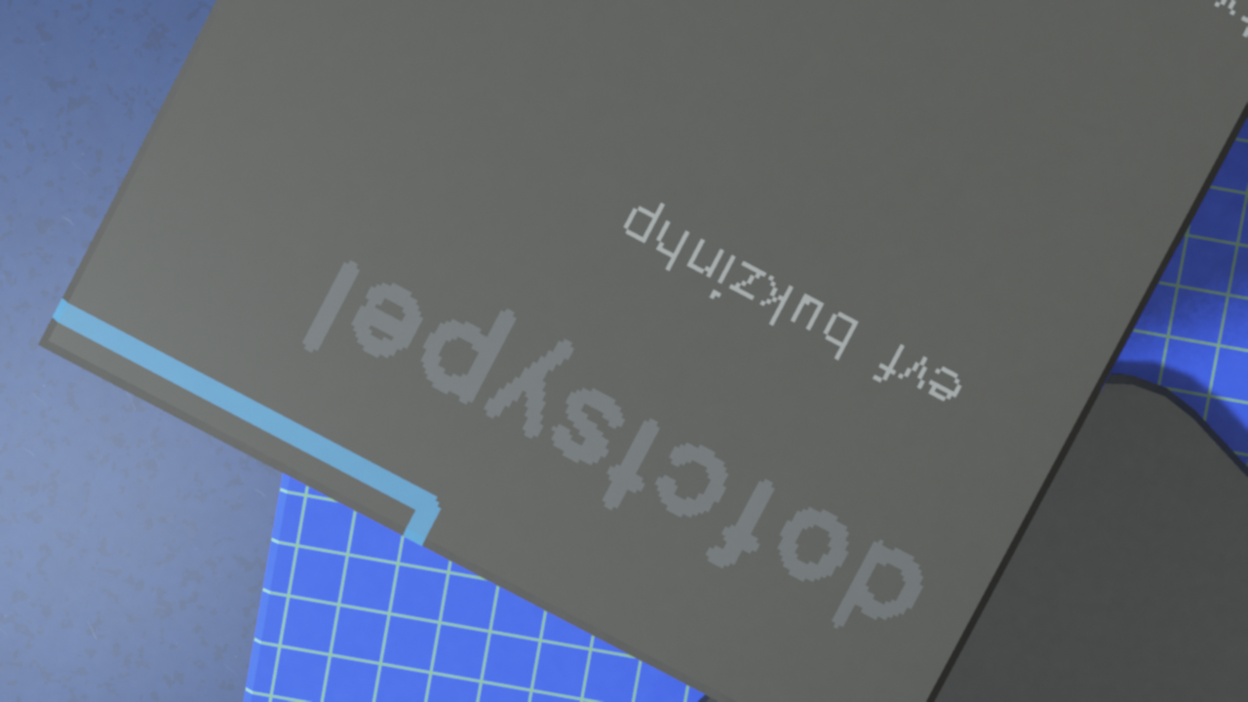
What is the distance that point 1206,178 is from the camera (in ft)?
0.369

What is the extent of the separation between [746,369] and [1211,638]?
249 millimetres

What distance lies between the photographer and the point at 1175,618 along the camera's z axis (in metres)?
0.325

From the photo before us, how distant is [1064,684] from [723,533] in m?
0.236

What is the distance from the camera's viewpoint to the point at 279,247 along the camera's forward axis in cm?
11.3

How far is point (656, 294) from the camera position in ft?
0.370

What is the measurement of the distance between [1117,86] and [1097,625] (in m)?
0.236

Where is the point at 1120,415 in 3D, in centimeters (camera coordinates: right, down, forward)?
(10.5, 1.4, 32.4)

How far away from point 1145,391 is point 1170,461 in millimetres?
16

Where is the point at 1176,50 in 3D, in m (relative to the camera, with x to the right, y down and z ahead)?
(0.040, -0.022, 0.112)

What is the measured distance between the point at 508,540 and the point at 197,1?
1224 millimetres

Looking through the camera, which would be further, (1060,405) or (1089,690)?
(1089,690)

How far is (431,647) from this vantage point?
1.100 ft

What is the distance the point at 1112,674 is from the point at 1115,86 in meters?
0.240

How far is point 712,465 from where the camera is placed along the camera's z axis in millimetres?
113

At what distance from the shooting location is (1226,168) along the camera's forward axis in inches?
13.10

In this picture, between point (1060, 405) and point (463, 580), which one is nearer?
point (1060, 405)

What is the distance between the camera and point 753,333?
11.3 cm

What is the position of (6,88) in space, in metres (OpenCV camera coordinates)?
(-0.504, -0.214, 1.253)

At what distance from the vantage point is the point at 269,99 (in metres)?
0.112

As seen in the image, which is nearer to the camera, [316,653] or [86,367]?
[86,367]
